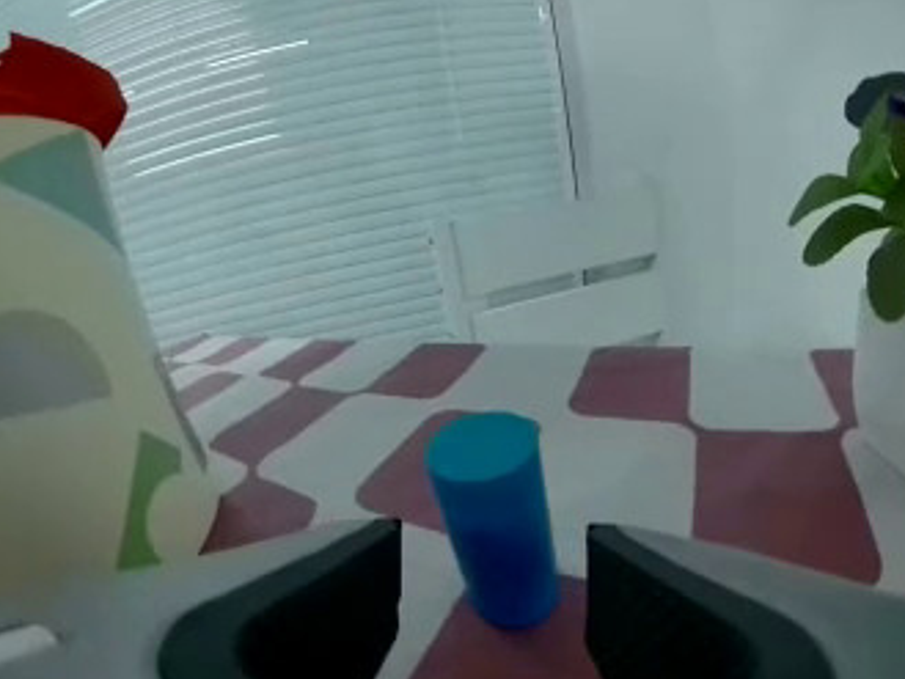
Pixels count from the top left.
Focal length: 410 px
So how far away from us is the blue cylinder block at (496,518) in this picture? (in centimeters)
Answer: Its depth is about 9.2 cm.
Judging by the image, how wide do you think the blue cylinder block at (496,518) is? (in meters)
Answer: I'd say 0.026 m.
